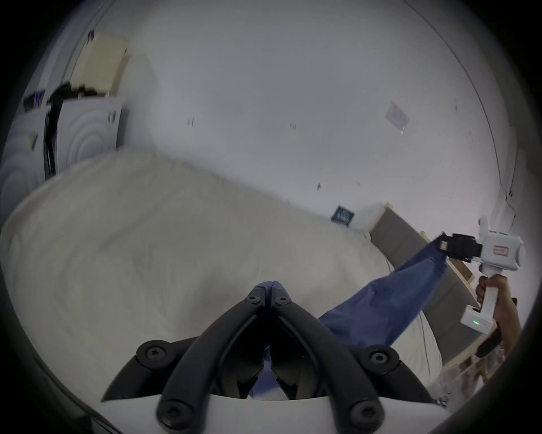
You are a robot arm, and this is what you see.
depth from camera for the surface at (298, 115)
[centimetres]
52.2 centimetres
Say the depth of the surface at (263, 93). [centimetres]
47.7 centimetres
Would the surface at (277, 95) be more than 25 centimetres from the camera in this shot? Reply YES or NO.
YES
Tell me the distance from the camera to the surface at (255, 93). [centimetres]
47.6 centimetres
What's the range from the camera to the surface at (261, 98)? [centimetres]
48.7 centimetres
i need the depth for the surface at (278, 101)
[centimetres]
49.2 centimetres
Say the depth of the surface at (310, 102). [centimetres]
48.9 centimetres
